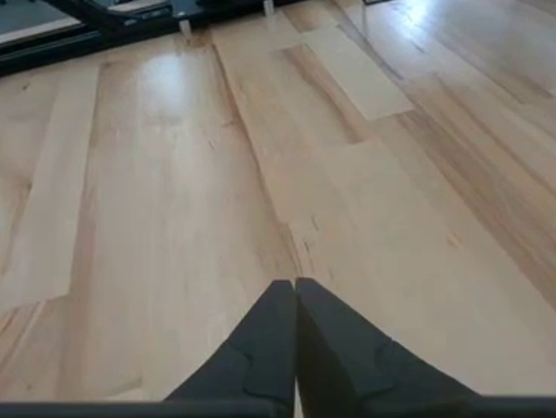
Prompt: Which of the point at (372, 368) and the point at (513, 248) is the camera farther from?
Response: the point at (513, 248)

Prompt: If you stretched a string from the point at (513, 248) straight to the point at (76, 109), how long would it be?
Response: 0.415 m

Prompt: Is the point at (148, 33) less than 1 m from the camera? (yes/no)
Response: yes

